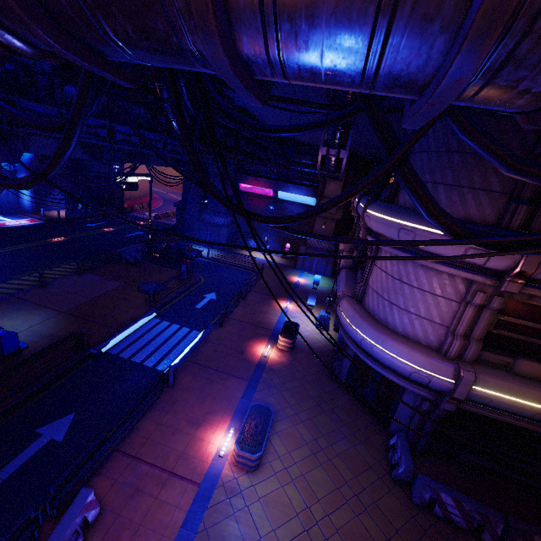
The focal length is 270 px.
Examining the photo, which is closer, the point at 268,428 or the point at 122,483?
the point at 122,483

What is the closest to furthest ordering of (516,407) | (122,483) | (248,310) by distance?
(122,483)
(516,407)
(248,310)

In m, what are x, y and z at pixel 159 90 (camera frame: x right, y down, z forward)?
(-2.89, -4.69, 7.03)

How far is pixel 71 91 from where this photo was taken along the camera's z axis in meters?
15.0

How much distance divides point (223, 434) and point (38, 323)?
1197cm

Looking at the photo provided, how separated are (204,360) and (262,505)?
703 centimetres

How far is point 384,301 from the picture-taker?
36.9 ft

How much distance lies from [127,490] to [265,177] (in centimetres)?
3008

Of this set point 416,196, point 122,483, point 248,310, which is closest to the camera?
point 416,196

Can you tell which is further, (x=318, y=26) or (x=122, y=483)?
(x=122, y=483)

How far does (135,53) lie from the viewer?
2.42m

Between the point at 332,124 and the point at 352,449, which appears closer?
the point at 332,124

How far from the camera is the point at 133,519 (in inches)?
301

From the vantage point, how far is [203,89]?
3418mm

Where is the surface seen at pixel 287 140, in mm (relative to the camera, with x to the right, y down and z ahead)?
(1576, -11797, 24594)

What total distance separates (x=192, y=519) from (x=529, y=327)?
12445mm

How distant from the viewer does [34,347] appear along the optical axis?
12930mm

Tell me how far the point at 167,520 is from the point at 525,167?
1115cm

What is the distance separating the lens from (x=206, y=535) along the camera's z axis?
24.9 feet

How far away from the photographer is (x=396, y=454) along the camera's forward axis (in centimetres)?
1052

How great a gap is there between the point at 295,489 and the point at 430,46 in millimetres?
11511

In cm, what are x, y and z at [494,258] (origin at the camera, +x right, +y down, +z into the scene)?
(654, -36, 789)

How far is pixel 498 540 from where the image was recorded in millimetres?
8516
